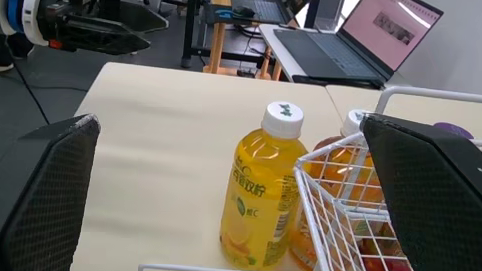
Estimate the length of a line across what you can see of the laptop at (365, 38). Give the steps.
Physical size: about 36.2 cm
Edge pixels: (304, 70), (431, 6)
Apparent size = sqrt((431 - 304)^2 + (70 - 6)^2) = 142 px
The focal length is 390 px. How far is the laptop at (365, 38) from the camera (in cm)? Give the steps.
Distance from the camera = focal length * physical size / apparent size = 390 * 36.2 / 142 = 99.4 cm
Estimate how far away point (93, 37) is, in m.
0.342
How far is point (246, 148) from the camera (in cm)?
31.2
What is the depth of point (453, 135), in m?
0.076
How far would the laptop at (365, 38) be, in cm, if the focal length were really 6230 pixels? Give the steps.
Distance from the camera = focal length * physical size / apparent size = 6230 * 36.2 / 142 = 1588.2 cm
